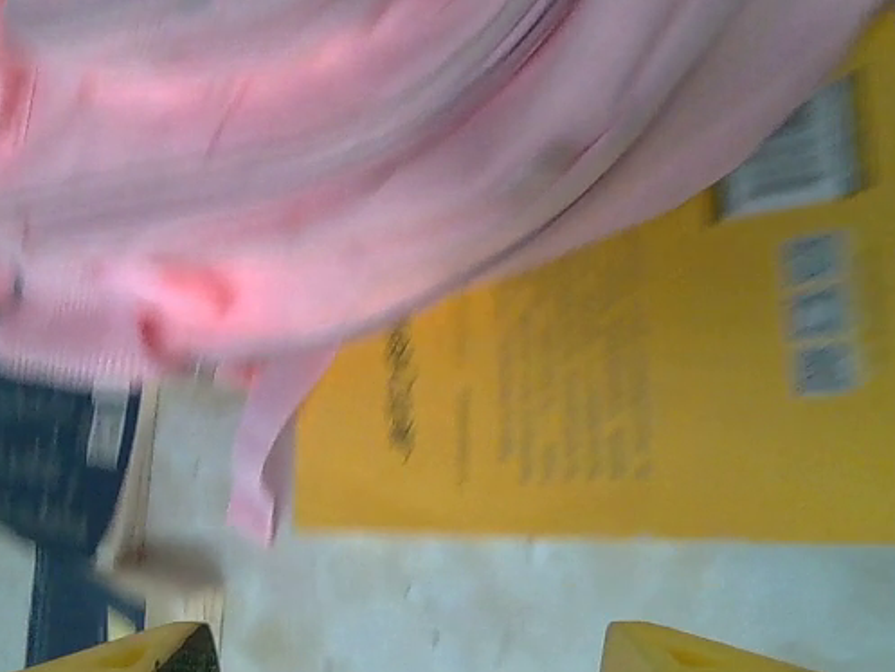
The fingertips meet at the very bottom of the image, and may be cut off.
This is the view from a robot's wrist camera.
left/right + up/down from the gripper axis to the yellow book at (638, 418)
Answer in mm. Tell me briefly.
Move 69 mm right and 26 mm down.
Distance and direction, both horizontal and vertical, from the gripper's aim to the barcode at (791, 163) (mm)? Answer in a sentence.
Relative to where the gripper currently aims, the barcode at (791, 163) lies 108 mm right and 44 mm up.
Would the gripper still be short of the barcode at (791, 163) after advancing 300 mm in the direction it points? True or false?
False.
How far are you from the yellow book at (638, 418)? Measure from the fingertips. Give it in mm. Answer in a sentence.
Right now, the yellow book at (638, 418) is 137 mm from the gripper tips.
